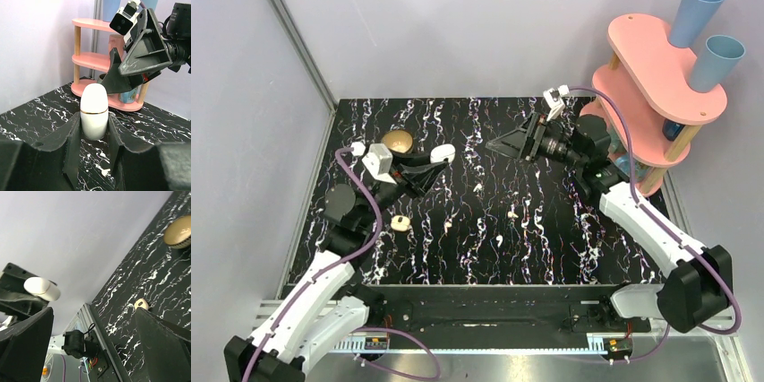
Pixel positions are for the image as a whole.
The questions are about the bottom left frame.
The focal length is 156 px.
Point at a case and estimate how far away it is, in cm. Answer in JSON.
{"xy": [41, 288], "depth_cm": 20.7}
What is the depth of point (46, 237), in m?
0.676
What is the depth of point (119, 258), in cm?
78.9
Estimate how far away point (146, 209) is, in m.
0.733
